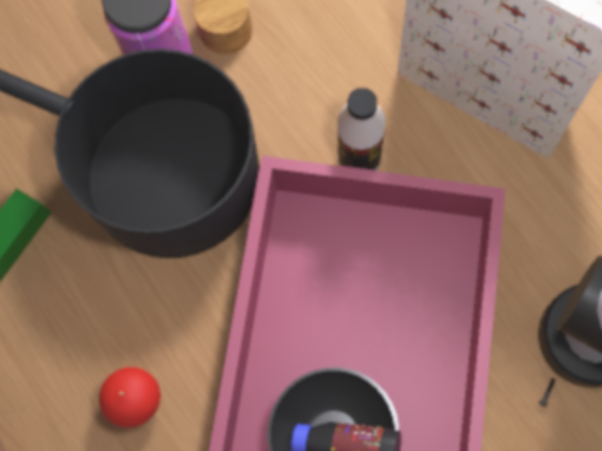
Where along the depth axis is pixel (353,444), counting from the camera? Use millimetres. Answer: 857
If I'm looking through this camera, how far away is the block at (7,235)? Use millimetres. Answer: 991
Checking: how far is the block at (7,235) from the bowl at (318,406)? Use millimetres. Answer: 377
In this picture, how far from the camera is the bowl at (318,406)? Use millimetres. Answer: 950
